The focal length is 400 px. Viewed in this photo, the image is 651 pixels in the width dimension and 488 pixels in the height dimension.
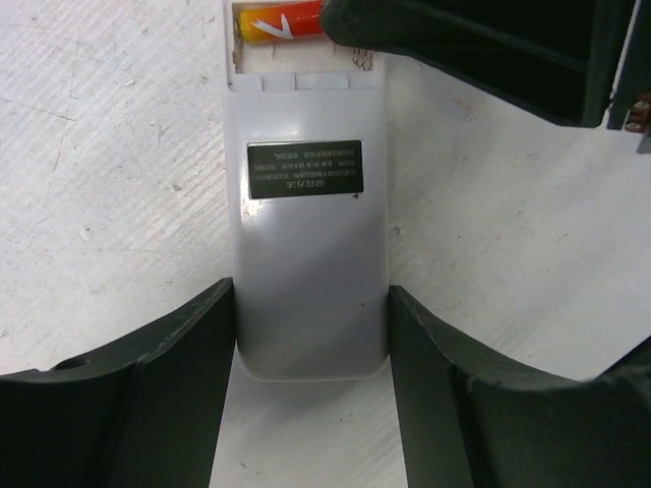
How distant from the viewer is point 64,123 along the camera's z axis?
5.54 inches

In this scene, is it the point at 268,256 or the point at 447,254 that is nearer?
the point at 268,256

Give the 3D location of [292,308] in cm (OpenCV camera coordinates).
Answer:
(-1.0, 2.0, 13.6)

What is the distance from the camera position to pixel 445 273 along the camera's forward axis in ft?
0.520

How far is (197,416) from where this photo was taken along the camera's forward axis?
0.339 feet

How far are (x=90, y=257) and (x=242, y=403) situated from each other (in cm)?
8.2

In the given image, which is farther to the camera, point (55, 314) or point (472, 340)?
point (55, 314)

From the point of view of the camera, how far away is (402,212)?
0.503 feet

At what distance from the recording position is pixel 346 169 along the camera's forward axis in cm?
13.0

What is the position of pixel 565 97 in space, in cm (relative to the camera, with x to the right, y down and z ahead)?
(5.5, -3.5, 9.1)

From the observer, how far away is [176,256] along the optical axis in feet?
0.495

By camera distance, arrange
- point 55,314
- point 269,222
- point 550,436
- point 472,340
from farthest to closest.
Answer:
1. point 55,314
2. point 269,222
3. point 472,340
4. point 550,436

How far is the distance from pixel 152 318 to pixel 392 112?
120 mm

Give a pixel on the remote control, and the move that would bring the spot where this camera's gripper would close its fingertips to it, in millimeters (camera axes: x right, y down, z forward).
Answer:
(309, 235), offset (0, -21, -17)

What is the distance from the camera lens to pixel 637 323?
0.167 metres

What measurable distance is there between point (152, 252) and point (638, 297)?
0.198 m

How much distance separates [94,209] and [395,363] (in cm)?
12.0

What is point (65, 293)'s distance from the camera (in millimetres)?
151
